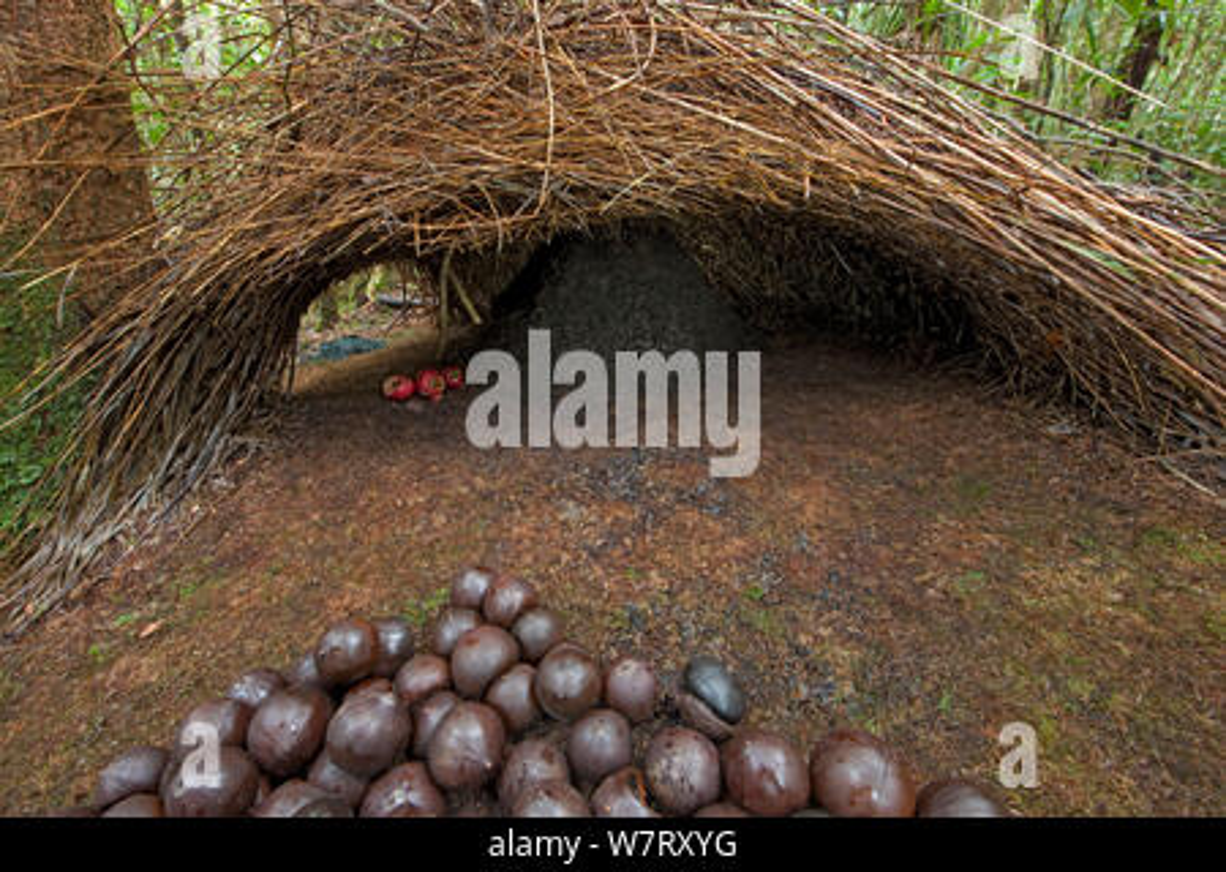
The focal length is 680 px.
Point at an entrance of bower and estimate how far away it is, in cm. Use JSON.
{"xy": [644, 298], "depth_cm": 75.9}
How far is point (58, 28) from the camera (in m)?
0.534
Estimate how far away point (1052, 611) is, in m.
0.439
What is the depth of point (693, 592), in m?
0.472
